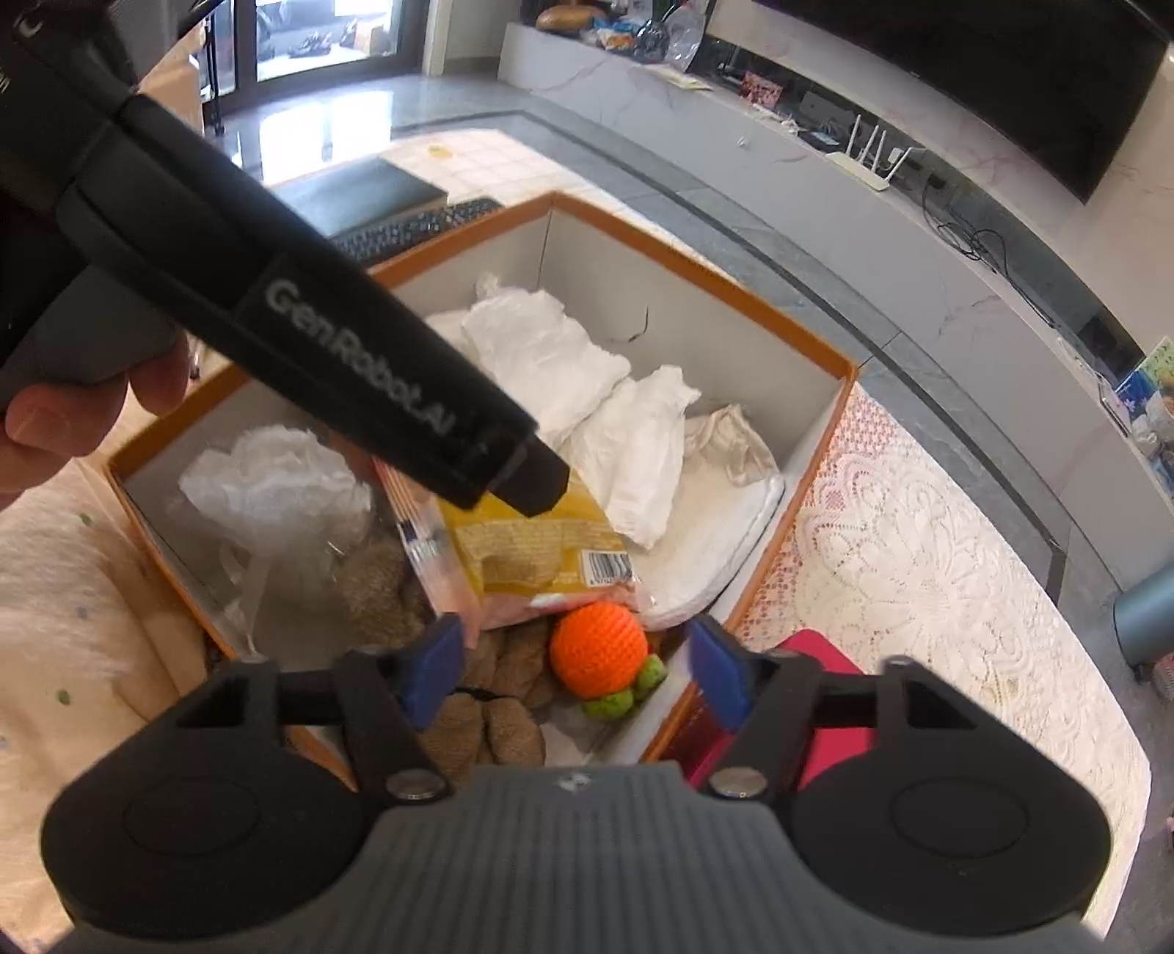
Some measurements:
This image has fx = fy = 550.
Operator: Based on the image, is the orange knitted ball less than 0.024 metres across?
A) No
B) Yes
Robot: A
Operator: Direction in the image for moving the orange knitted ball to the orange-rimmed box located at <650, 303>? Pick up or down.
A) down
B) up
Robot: B
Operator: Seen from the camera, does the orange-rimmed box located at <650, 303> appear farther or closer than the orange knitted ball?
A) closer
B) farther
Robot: B
